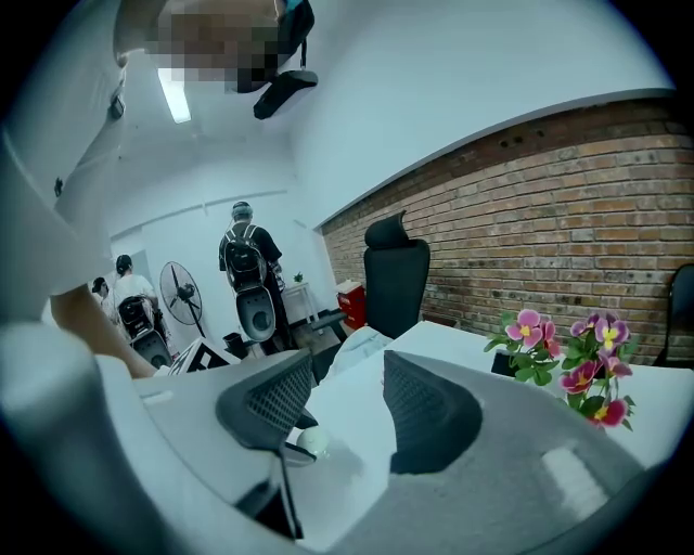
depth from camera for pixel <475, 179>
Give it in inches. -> 25.7 in
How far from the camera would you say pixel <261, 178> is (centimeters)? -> 206.8 cm
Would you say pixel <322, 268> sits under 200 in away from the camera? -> yes
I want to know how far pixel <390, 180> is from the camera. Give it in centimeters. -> 102.8 cm
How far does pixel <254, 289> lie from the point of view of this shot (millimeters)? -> 1306 mm
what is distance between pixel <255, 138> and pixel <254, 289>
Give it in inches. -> 94.9 in
